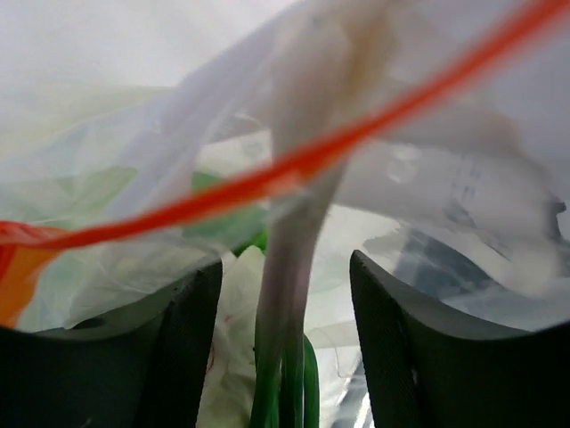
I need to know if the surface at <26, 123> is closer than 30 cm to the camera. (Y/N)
Y
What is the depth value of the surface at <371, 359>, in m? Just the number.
0.106
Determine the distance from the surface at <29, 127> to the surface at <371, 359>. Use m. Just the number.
0.246
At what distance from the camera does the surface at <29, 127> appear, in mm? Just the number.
225
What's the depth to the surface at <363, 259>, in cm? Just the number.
13.2
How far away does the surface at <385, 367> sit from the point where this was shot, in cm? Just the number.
9.2
